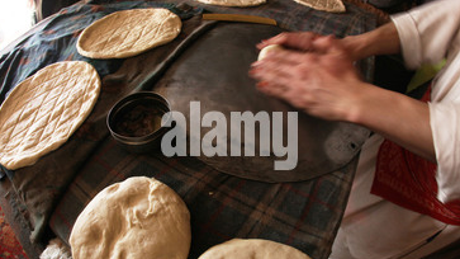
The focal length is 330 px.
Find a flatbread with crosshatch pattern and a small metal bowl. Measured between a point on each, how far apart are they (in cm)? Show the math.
Flatbread with crosshatch pattern: at (43, 112), depth ≈ 72.2 cm
Small metal bowl: at (138, 121), depth ≈ 67.3 cm
Gap in the image plane ≈ 22.4 cm
Depth gap = 72.2 − 67.3 = 4.9 cm
Straight-line distance = √(gap in the image plane² + depth gap²) = √(22.4² + 4.9²) = 22.9 cm
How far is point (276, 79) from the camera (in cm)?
62.3
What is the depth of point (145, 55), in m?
0.828
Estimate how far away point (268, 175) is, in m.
0.636
